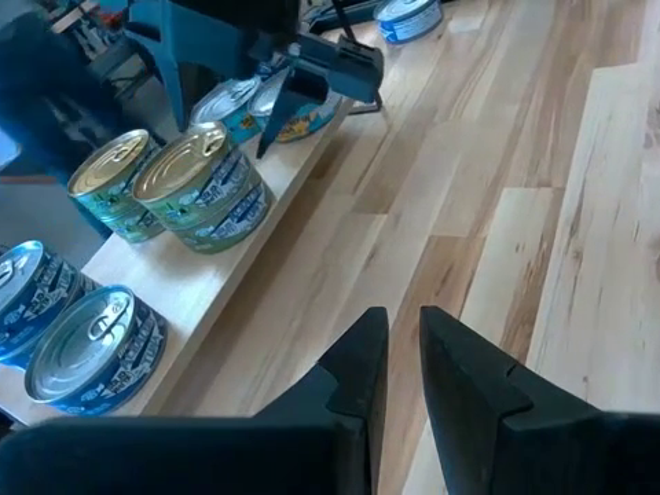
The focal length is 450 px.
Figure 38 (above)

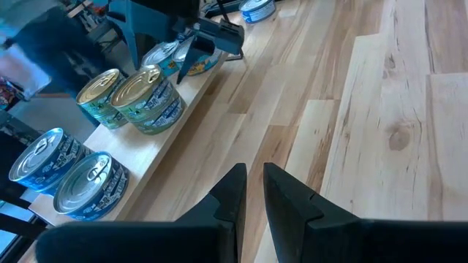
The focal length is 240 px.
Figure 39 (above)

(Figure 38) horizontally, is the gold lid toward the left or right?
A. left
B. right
A
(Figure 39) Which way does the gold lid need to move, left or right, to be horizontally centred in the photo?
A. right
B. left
A
